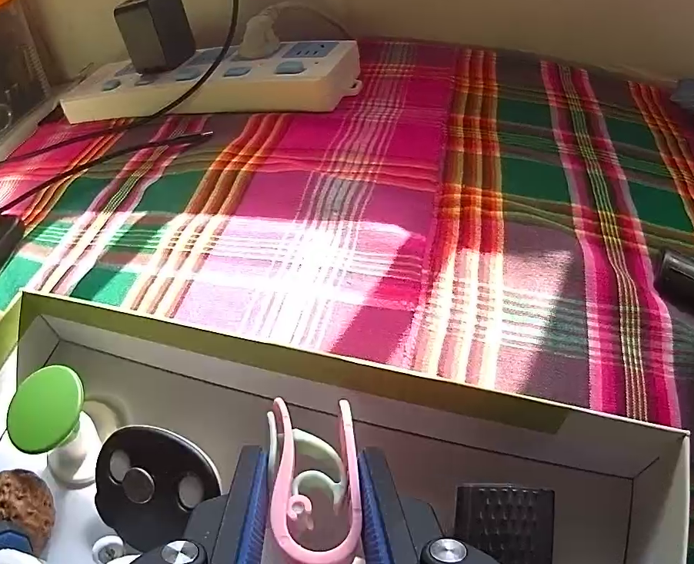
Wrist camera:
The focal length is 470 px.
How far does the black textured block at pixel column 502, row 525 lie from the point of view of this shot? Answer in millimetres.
103 mm.
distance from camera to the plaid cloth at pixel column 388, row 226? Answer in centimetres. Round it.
21 cm.
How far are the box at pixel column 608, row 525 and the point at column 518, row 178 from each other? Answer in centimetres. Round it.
17 cm.
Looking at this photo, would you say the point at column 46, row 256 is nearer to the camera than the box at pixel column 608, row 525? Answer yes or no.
No.
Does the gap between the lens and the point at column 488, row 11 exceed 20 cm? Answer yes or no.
Yes.
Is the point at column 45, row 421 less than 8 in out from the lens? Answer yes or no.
Yes.
